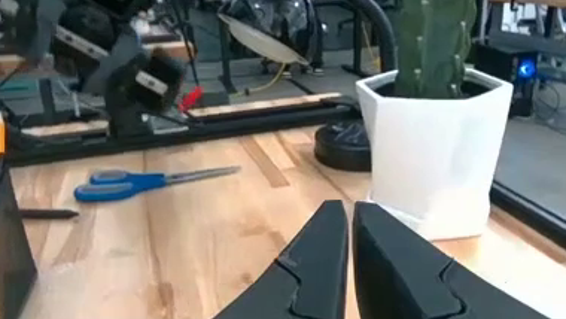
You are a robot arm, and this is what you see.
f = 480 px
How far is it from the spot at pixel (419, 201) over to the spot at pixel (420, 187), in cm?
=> 1.5 cm
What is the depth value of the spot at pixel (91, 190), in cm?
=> 57.4 cm
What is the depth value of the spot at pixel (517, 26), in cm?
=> 361.5 cm
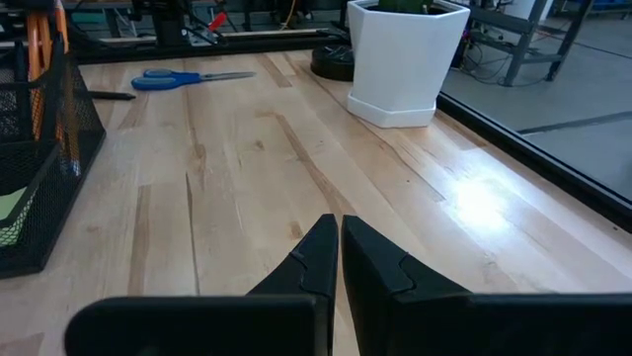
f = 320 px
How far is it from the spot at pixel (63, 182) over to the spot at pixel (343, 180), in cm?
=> 24.9 cm
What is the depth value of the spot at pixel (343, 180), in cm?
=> 32.4 cm
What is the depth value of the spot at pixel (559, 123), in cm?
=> 205.5 cm
